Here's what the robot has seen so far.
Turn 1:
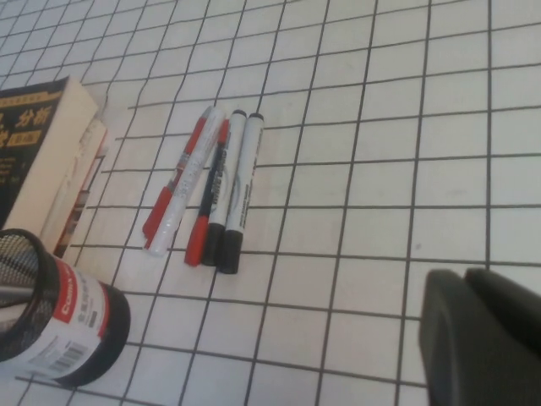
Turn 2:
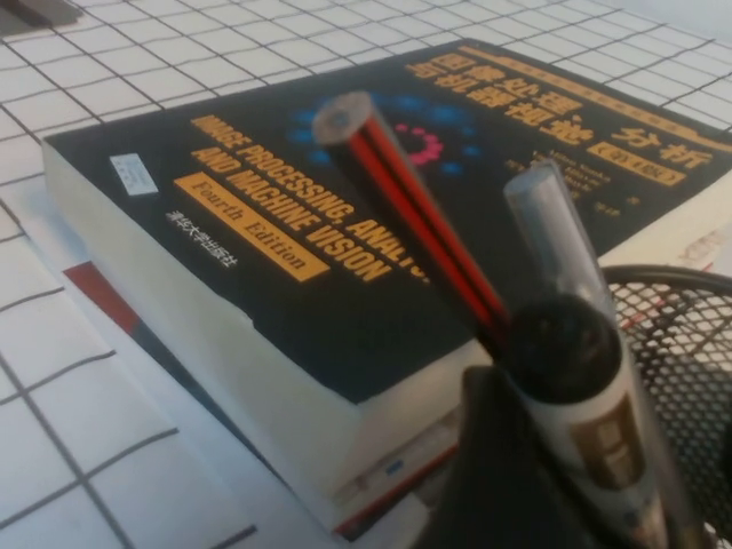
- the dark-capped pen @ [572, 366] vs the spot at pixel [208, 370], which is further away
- The spot at pixel [208, 370].
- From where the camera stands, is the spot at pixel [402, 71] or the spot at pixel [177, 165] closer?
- The spot at pixel [177, 165].
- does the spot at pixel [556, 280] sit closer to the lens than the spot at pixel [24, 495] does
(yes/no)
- Yes.
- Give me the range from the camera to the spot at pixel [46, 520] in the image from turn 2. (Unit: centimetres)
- 21.2 centimetres.
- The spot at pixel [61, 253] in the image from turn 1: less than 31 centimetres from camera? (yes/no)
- No.
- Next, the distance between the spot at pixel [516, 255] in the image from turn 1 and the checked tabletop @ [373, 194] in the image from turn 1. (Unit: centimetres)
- 10.3 centimetres.
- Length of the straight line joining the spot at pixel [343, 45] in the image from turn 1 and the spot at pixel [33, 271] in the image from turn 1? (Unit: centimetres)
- 32.1 centimetres.
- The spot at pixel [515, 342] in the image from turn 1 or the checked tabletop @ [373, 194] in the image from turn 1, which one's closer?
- The spot at pixel [515, 342] in the image from turn 1.
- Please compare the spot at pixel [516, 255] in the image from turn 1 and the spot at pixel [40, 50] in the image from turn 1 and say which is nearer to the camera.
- The spot at pixel [516, 255] in the image from turn 1.
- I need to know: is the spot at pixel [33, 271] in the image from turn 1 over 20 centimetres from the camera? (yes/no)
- Yes.
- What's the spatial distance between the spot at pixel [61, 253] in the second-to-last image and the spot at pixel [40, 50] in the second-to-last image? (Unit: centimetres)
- 34.2 centimetres.
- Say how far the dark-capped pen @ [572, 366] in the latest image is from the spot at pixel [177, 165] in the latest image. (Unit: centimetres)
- 21.1 centimetres.
